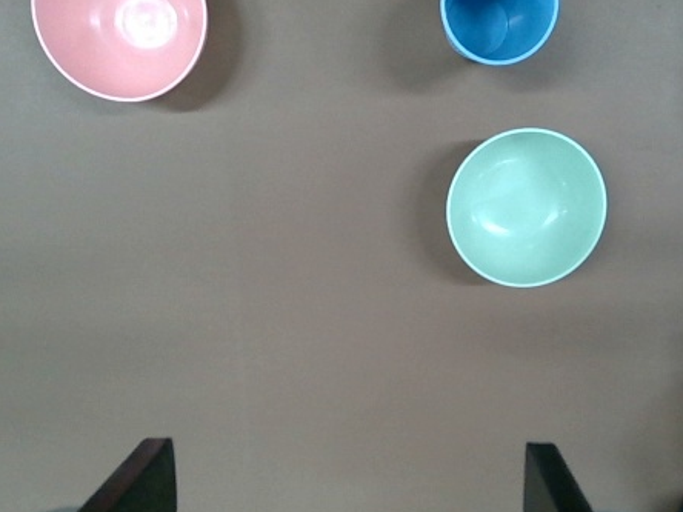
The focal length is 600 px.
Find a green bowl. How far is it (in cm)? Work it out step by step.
Location: (525, 205)
Edge pixels: (526, 128), (526, 286)
Span in pixels = 286 - 128 = 158 px
True span ≈ 13.4 cm
Distance = focal length · true span / span in pixels = 600 · 13.4 / 158 = 50.9 cm
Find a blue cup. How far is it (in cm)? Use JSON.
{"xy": [499, 2], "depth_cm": 50.4}
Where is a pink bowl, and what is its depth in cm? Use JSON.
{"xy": [119, 2], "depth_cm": 49.3}
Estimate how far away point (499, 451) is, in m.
0.603
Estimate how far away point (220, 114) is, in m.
0.529
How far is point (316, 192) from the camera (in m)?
0.545
